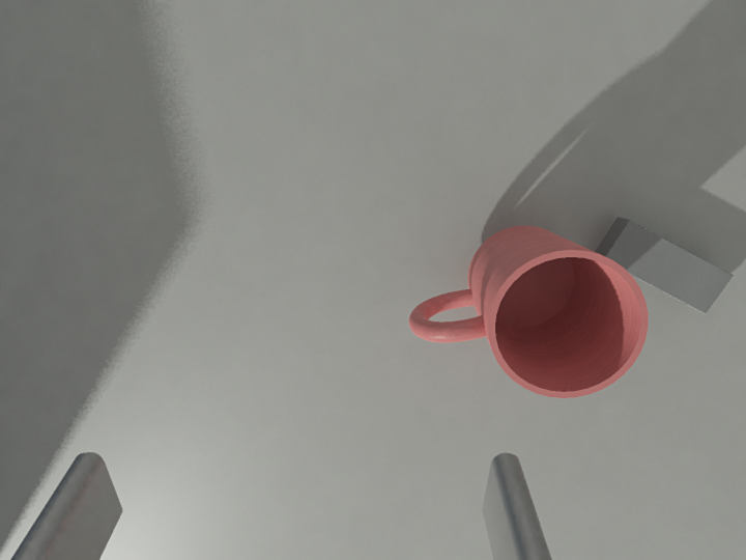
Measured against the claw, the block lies right.
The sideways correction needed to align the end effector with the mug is 12.5 centimeters to the right.
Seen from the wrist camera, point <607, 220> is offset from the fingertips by 15.9 centimeters to the right.
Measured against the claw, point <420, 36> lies right.
